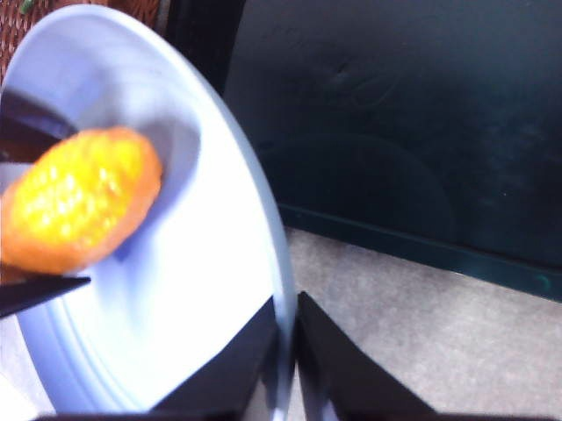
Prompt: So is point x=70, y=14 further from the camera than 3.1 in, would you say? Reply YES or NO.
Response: YES

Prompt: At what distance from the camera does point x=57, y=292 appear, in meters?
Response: The camera is 0.152 m from point x=57, y=292.

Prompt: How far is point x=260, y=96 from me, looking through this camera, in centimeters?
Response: I'd estimate 22.2 cm.

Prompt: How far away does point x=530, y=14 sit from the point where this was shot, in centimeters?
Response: 15.1 cm.

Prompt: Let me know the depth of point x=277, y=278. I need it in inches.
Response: It's 3.4 in away.

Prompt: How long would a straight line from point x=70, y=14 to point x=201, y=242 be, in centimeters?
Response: Best guess: 8.3 cm.

